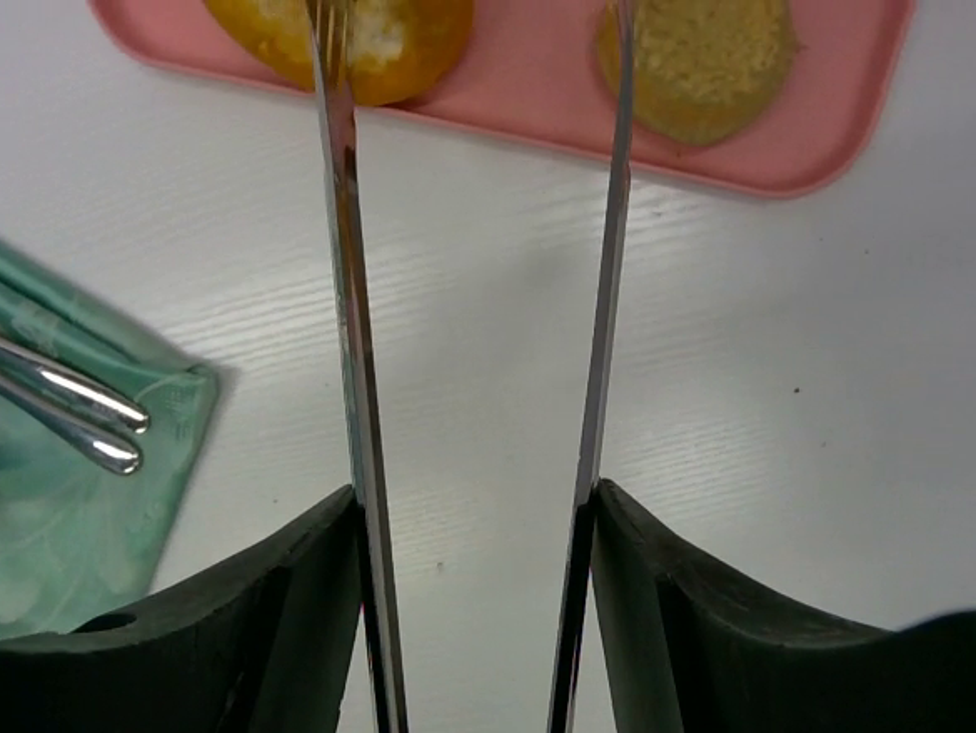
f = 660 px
To reach the bread at pixel (402, 37), the hand has to go left.
